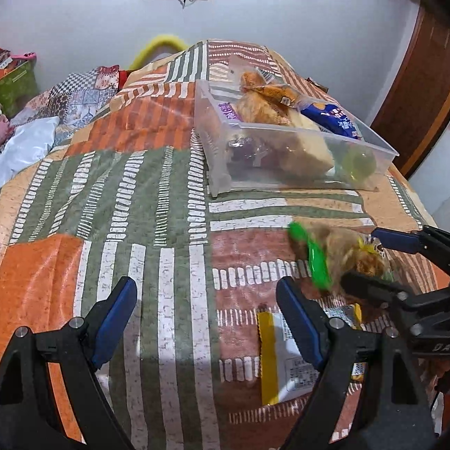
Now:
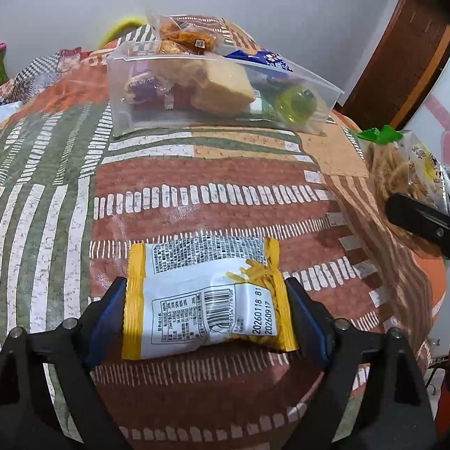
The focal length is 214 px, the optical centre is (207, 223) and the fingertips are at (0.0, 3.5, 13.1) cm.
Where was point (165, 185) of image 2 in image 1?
[279, 259]
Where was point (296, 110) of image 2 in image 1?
[356, 167]
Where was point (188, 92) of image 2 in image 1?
[278, 154]
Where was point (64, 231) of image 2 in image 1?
[184, 299]
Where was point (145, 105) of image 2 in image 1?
[239, 164]
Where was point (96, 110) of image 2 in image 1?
[180, 158]
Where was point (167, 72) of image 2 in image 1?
[265, 136]
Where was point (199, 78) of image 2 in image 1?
[291, 145]
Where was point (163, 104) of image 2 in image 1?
[252, 162]
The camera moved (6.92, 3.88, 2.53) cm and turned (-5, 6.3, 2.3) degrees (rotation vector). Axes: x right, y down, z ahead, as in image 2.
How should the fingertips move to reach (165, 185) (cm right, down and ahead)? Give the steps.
Match in image 1: (279, 259)
Lens distortion: small
With the camera's turn undone = (279, 259) rotated by (5, -6.3, -2.3) degrees = (254, 237)
Parallax in x = 254 - 165 = 89 px
Pixels from centre = 254 - 207 = 47 px
Depth = (focal length * move right - pixels from centre * move ahead) / parallax = (214 * 6.92 - 47 * 2.53) / 89 = (1480.88 - 118.91) / 89 = 1361.97 / 89 = 15.3 cm
Right of the camera = (x - centre x) * depth / focal length = (165 - 207) * 15.3 / 214 = -3.0 cm
Down from the camera = (y - centre y) * depth / focal length = (185 - 223) * 15.3 / 214 = -2.7 cm
From the fingertips = (right, down, depth) - fingertips = (-3.0, -2.7, 15.3) - (0.0, 3.5, 13.1) = (-3.0, -6.2, 2.2) cm
If I closed now, would that point be between the fingertips? no
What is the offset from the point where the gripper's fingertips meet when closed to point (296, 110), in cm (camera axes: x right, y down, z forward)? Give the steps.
Match in image 1: (356, 167)
Lens distortion: too large to triangulate
Depth by eye: about 20.8 cm
Right of the camera: about 10.3 cm
Down from the camera: about -13.1 cm
From the fingertips = (right, down, depth) - fingertips = (10.3, -13.1, 20.8) - (0.0, 3.5, 13.1) = (10.3, -16.6, 7.7) cm
If I closed now, would that point be between the fingertips? no
